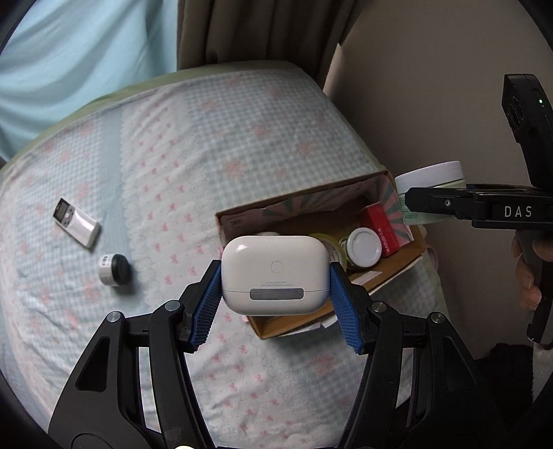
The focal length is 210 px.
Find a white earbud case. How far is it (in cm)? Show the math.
Pixel: (269, 275)
Edge pixels: (221, 275), (329, 275)
Apparent size = 329 − 221 = 108 px
Actual size ≈ 5.4 cm
Distance = focal length × actual size / apparent size = 210 × 5.4 / 108 = 10.5 cm
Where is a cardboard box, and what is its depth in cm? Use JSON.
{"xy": [325, 209], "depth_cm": 39.8}
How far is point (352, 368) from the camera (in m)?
0.291
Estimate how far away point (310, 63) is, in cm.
67.1
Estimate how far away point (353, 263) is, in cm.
33.0
